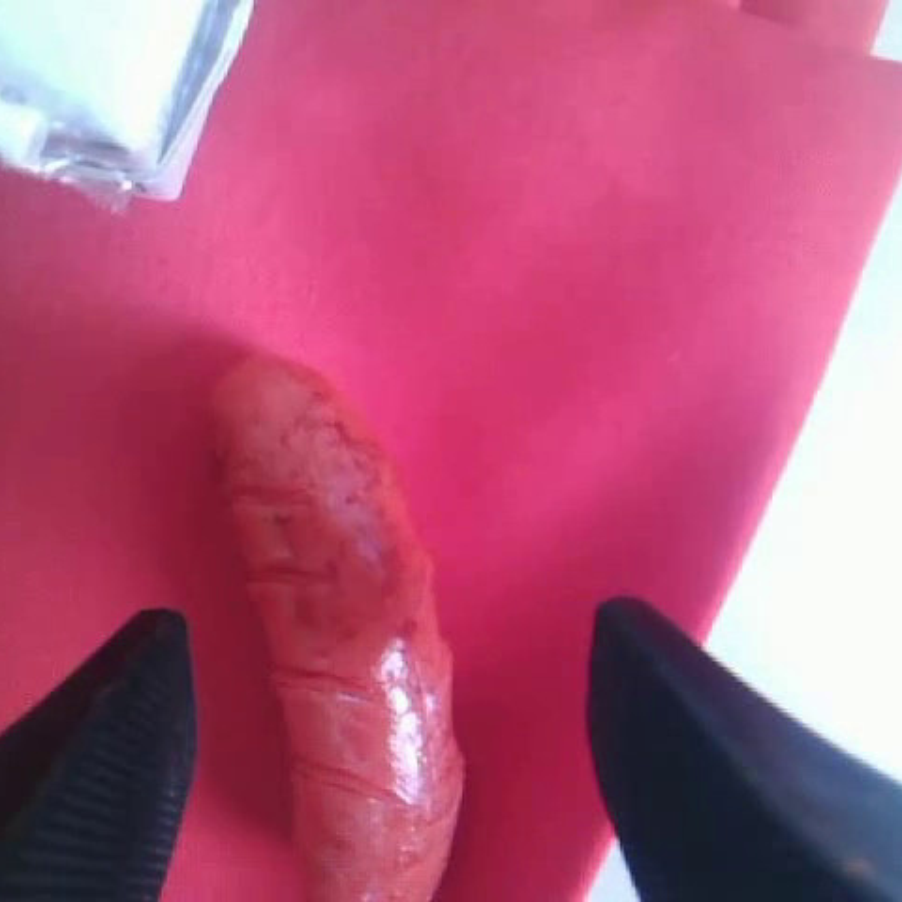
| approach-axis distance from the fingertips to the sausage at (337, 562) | 1.8 cm |
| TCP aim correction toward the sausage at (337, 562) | 0.7 cm left and 0.6 cm up |
